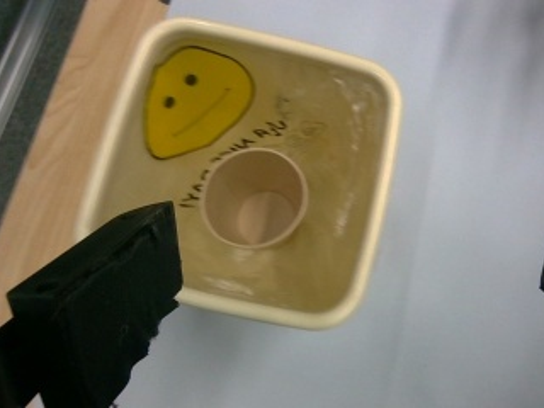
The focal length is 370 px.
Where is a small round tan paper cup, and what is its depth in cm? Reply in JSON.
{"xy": [255, 198], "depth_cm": 33.7}
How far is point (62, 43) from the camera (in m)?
1.03
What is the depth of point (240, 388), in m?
0.32
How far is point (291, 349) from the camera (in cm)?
32.3
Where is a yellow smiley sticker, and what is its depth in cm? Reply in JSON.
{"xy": [198, 101], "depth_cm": 25.4}
